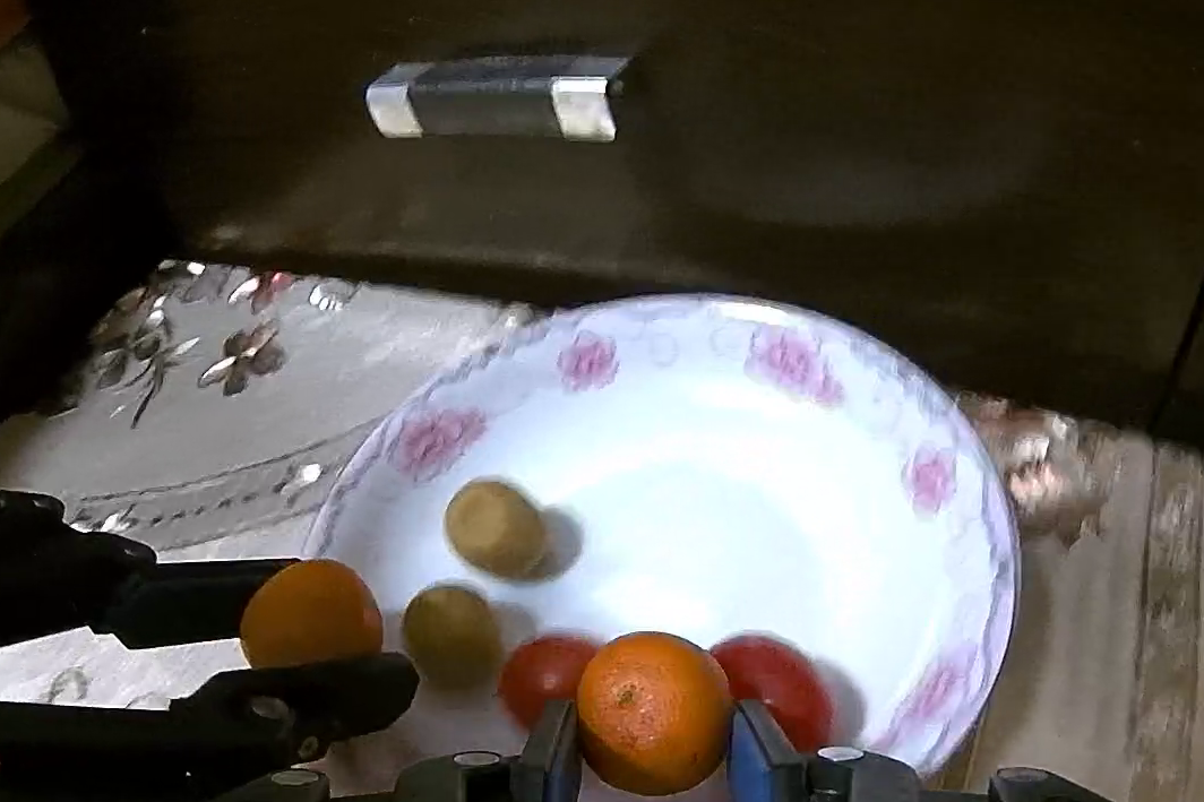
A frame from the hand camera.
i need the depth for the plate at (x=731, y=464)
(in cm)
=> 24cm
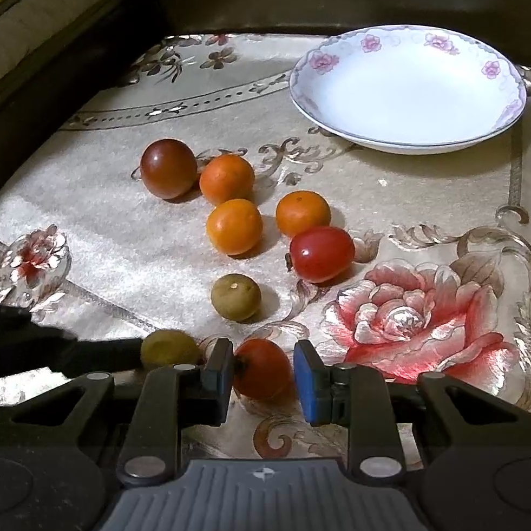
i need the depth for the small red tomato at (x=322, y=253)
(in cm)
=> 20cm
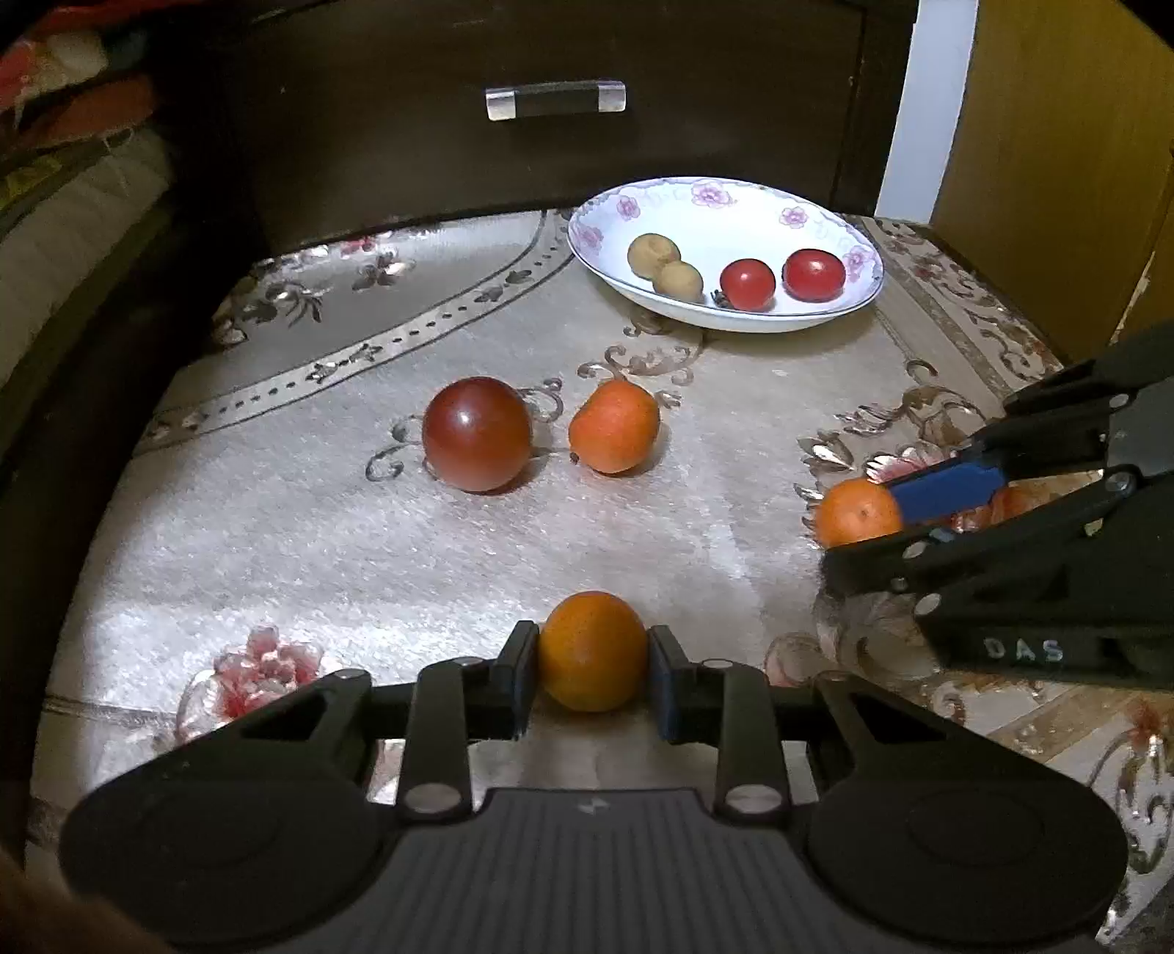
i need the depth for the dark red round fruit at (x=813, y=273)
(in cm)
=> 25cm
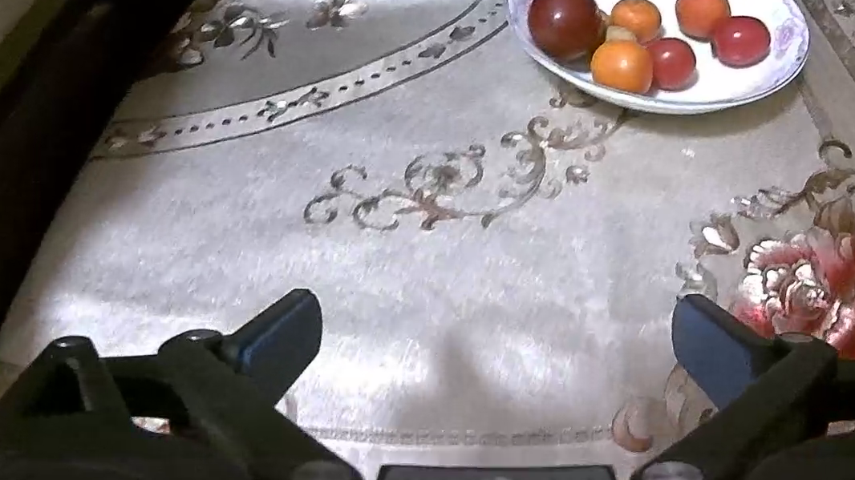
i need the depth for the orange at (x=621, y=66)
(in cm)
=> 29cm
